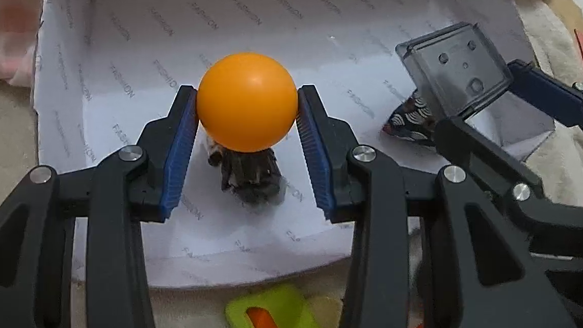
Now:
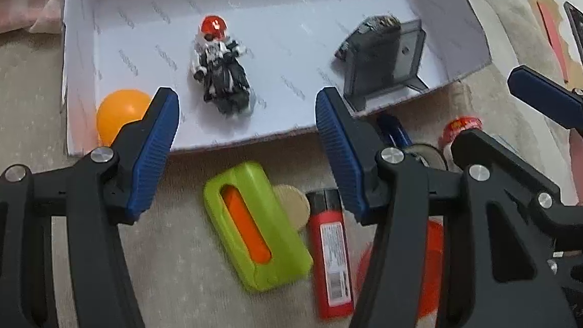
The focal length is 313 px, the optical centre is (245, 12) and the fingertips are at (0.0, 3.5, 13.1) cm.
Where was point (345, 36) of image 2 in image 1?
[398, 103]
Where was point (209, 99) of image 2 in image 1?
[228, 188]
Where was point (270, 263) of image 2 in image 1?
out of view
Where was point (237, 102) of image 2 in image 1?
[264, 192]
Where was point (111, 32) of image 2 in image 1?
[104, 100]
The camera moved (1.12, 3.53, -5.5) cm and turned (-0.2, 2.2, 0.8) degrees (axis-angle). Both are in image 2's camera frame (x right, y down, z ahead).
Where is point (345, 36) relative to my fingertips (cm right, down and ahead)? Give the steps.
Same point in image 1: (398, 103)
Lens distortion: too large to triangulate
Depth ≈ 23.0 cm
Right of the camera ≈ 7.7 cm
Down from the camera ≈ 1.9 cm
From the fingertips = (right, down, depth) - fingertips = (7.7, 1.9, 23.0) - (0.0, 3.5, 13.1) = (7.7, -1.6, 9.9) cm
Would closing now pinch that exact spot? no
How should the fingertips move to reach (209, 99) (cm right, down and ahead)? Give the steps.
Same point in image 1: (228, 188)
Lens distortion: too large to triangulate
Depth ≈ 18.4 cm
Right of the camera ≈ -2.2 cm
Down from the camera ≈ 5.3 cm
From the fingertips = (right, down, depth) - fingertips = (-2.2, 5.3, 18.4) - (0.0, 3.5, 13.1) = (-2.2, 1.8, 5.3) cm
Would closing now pinch that exact spot? no
